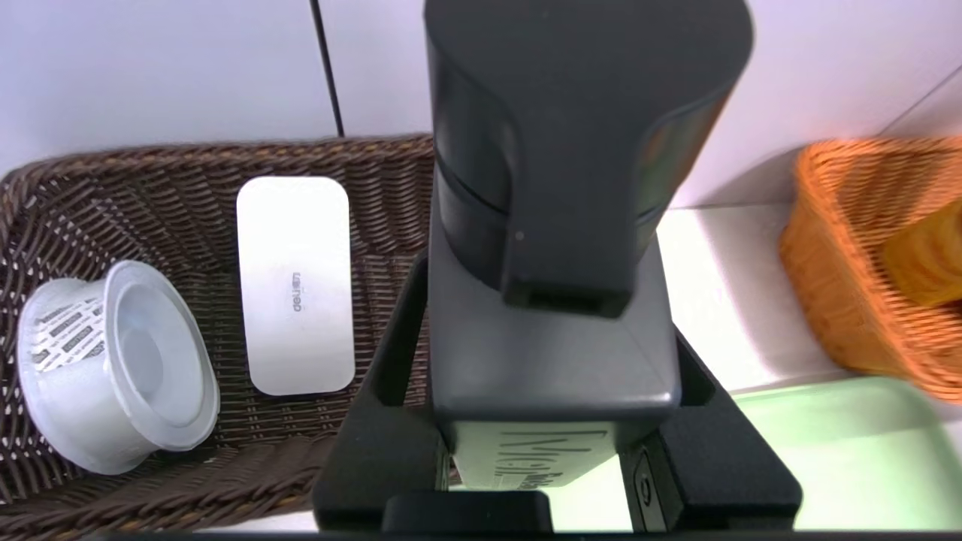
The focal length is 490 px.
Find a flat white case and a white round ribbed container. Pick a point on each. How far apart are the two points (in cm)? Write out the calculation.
Flat white case: pixel (296, 285), depth ≈ 28.1 cm
White round ribbed container: pixel (113, 369), depth ≈ 22.1 cm
Offset across the image ≈ 7.3 cm
Depth offset = 28.1 − 22.1 = 6.0 cm
Distance = √(offset across the image² + depth offset²) = √(7.3² + 6.0²) = 9.4 cm
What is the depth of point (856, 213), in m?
0.42
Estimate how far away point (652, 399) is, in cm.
8.7
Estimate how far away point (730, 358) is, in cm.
37.3
